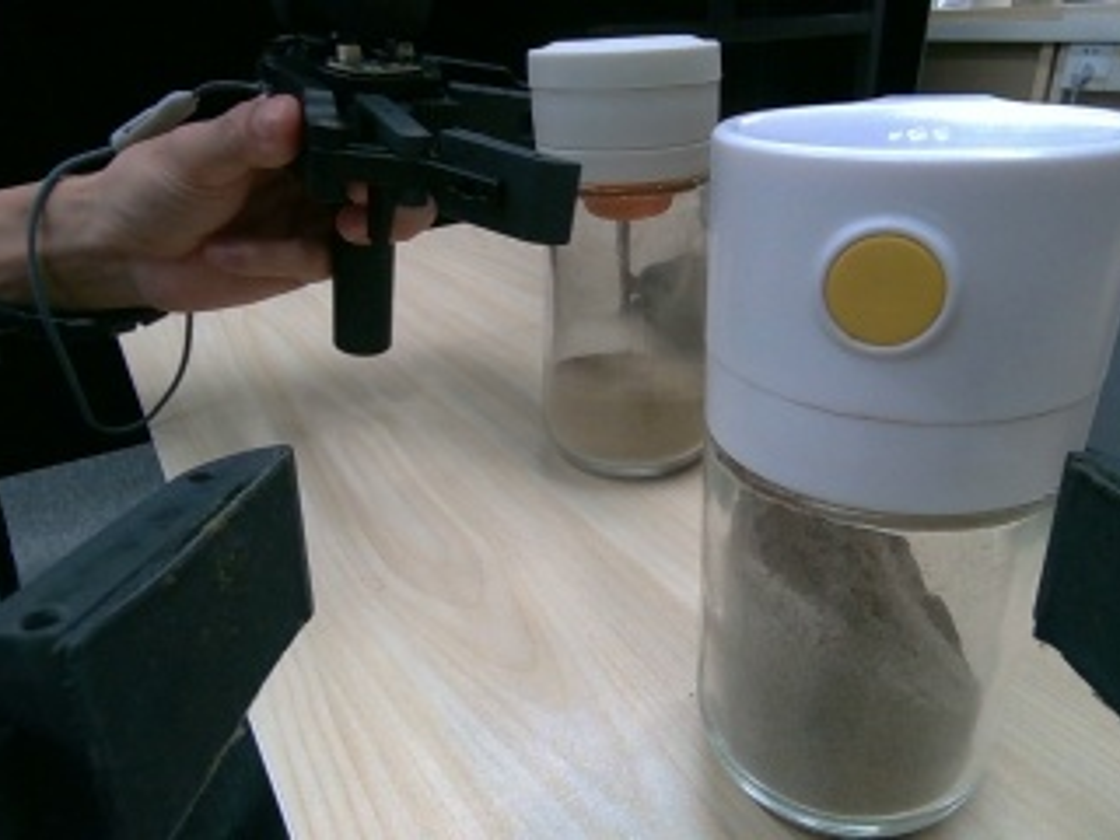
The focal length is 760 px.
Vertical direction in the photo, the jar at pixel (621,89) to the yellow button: down.
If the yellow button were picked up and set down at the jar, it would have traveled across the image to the left.
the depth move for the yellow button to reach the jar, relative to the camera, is farther
